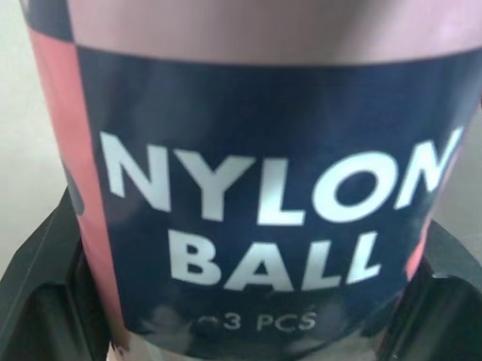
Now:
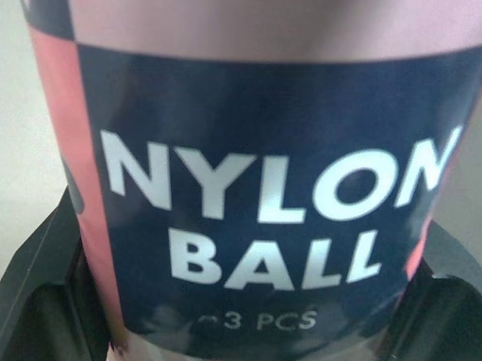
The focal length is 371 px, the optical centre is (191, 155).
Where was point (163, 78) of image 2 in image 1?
moved
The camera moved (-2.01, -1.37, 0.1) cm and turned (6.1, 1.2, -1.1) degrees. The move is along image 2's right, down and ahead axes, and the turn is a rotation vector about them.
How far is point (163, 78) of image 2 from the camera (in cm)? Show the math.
Same point in image 1: it moved, so can't triangulate
Depth by eye ~ 4.3 cm
